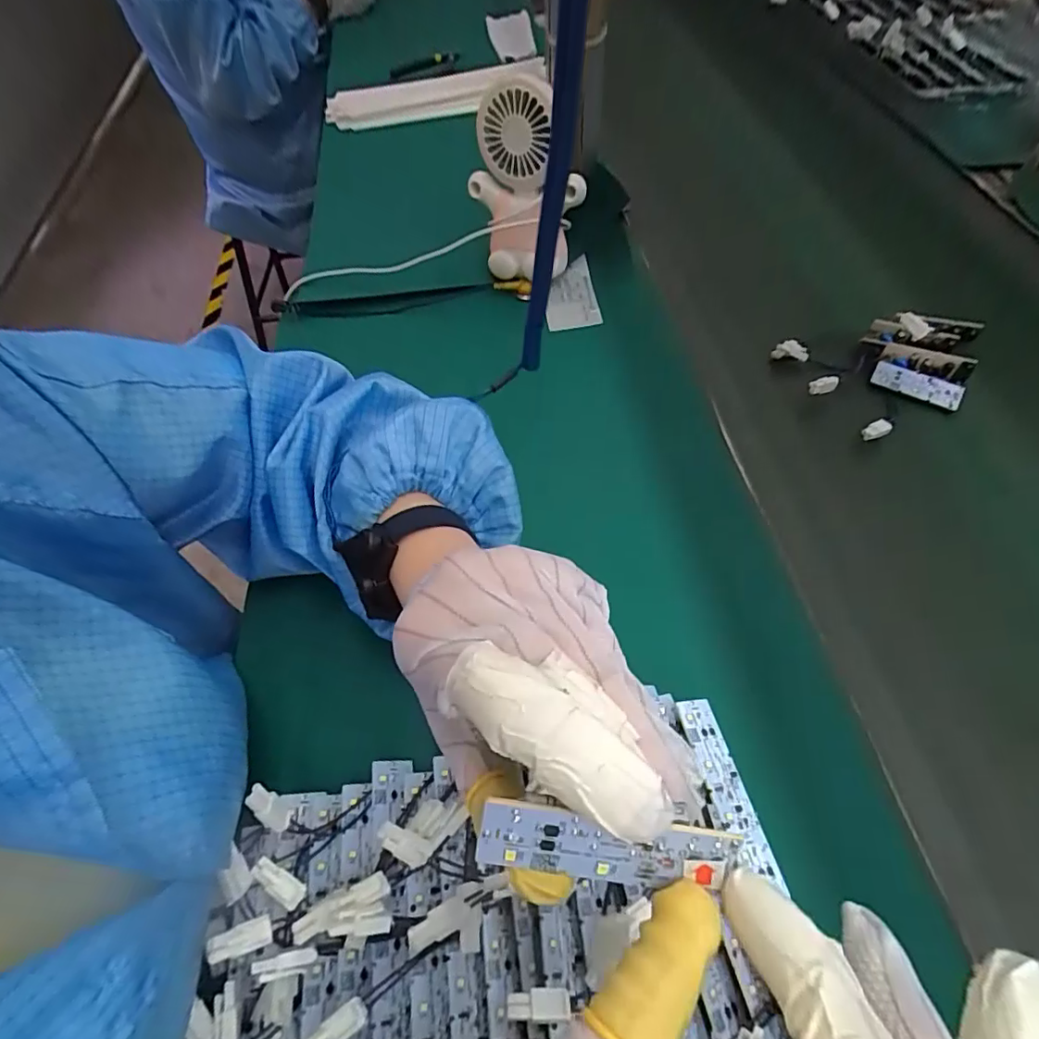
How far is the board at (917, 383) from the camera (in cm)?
44.6
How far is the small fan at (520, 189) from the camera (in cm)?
49.7
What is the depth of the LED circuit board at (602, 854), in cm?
13.8
